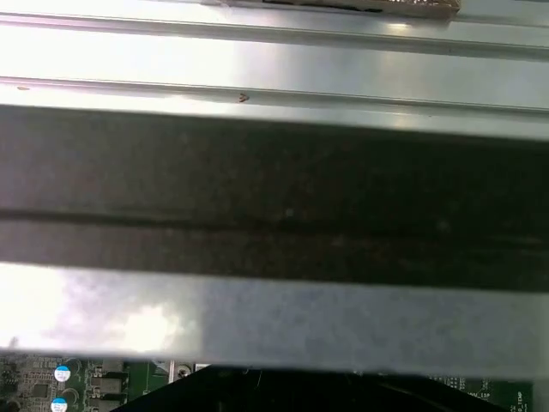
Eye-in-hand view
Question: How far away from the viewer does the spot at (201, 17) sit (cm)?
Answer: 20.7 cm

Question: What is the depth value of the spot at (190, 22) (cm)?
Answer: 20.7 cm

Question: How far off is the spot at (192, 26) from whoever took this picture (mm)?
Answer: 207 mm

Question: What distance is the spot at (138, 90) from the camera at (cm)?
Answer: 20.6 cm

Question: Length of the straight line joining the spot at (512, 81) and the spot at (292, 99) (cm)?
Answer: 13.7 cm

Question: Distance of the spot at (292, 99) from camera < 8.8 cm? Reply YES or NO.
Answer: NO

